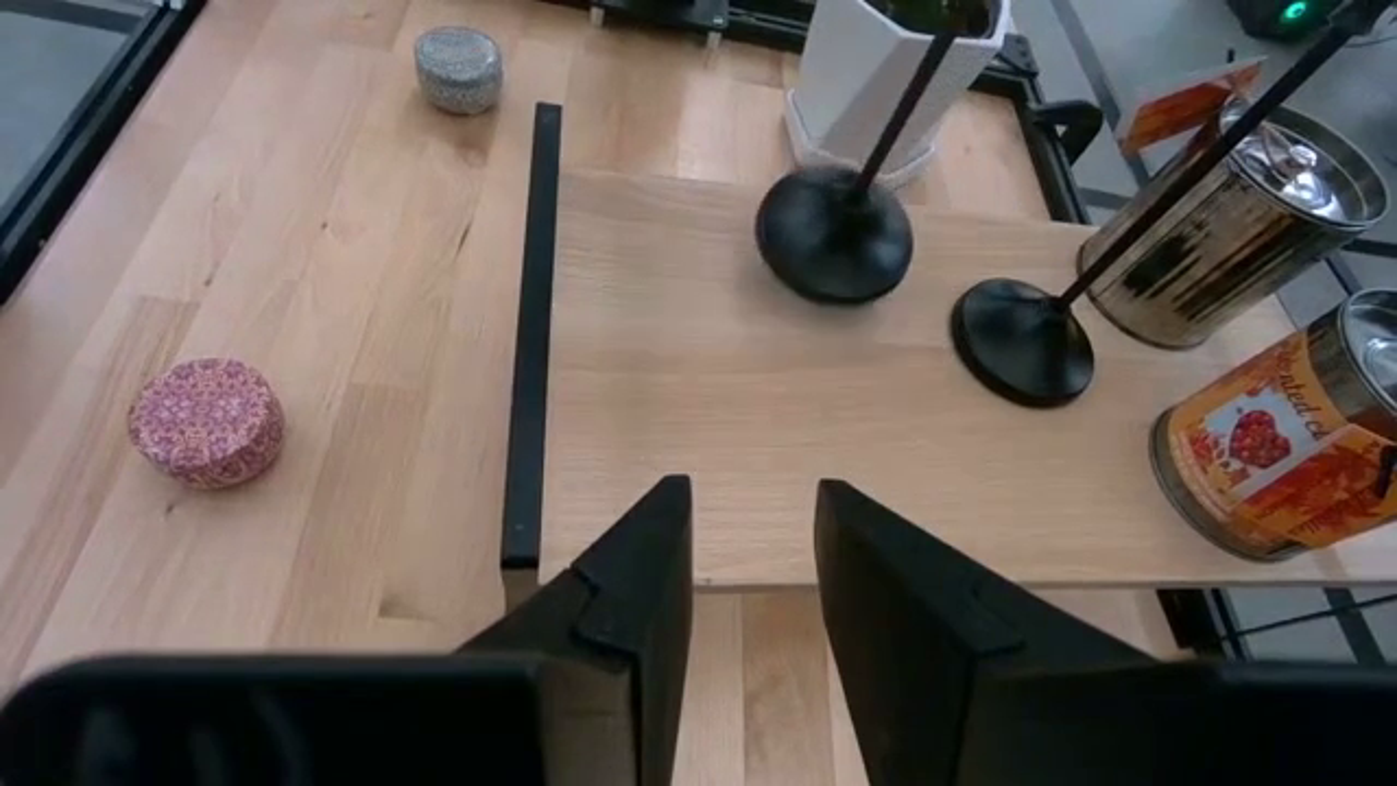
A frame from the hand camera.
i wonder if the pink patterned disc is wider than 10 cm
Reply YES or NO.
NO.
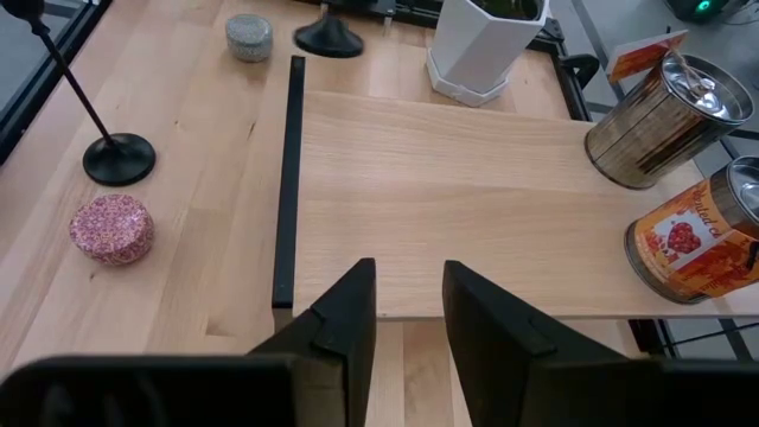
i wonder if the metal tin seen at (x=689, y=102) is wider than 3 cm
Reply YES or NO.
YES.
